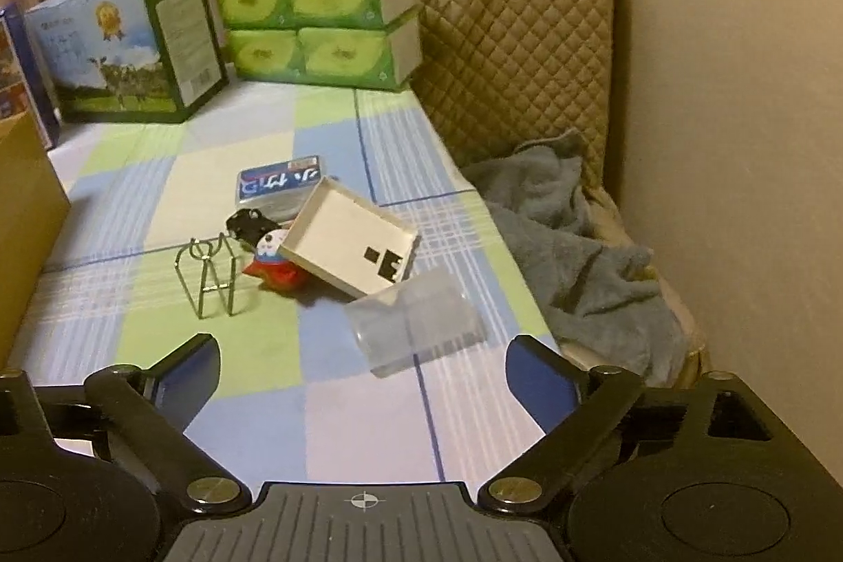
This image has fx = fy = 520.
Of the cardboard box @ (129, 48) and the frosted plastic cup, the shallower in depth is the frosted plastic cup.
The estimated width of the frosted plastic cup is 0.056 m.
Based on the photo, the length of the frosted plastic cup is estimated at 0.081 m.
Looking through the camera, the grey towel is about 0.687 m away.
